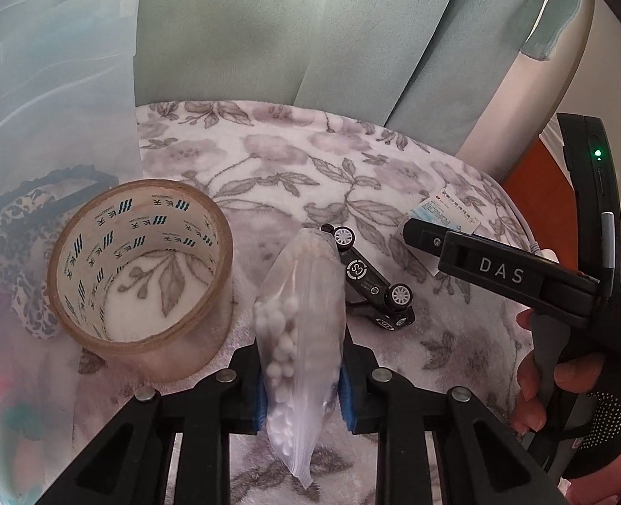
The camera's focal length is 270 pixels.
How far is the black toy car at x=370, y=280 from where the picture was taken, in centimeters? That's 14.1 centimeters.
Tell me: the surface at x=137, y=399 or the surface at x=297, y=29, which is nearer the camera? The surface at x=137, y=399.
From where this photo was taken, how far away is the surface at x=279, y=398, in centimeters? That's 8.1 centimeters.
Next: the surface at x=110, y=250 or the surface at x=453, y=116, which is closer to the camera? The surface at x=110, y=250 is closer.
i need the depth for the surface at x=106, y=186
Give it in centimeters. The camera is 14.2 centimeters from the surface at x=106, y=186.
